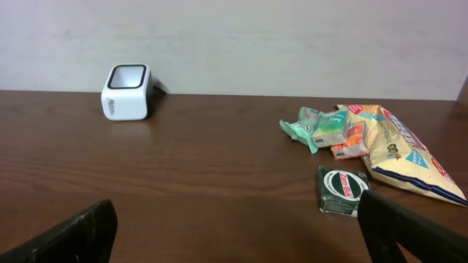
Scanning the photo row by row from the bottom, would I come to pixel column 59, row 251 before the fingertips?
Yes.

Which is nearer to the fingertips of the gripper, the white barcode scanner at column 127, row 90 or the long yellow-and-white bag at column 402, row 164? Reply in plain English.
The long yellow-and-white bag is the nearer one.

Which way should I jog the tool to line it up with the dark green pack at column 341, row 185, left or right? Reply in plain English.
Hmm, right.

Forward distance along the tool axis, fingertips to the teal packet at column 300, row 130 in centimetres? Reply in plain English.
About 31.5 cm.

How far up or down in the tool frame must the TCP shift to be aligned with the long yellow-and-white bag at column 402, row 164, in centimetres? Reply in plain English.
It's 9.9 cm down in the gripper's frame.

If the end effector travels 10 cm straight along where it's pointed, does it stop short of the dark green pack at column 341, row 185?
Yes

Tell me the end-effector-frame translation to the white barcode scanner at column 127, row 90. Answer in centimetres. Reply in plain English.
Move the gripper 21.1 cm left, 5.1 cm down and 38.8 cm forward.

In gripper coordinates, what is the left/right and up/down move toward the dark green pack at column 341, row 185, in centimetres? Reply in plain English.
To line the gripper up with the dark green pack at column 341, row 185 in its own frame, it should move 14.4 cm right and 12.5 cm down.

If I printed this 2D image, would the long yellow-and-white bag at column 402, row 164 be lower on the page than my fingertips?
No.

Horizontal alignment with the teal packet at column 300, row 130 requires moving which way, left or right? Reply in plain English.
Right!

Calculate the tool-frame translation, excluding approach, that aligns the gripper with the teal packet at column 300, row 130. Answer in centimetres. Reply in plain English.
The alignment correction needed for the teal packet at column 300, row 130 in the gripper frame is 12.0 cm right and 10.5 cm down.

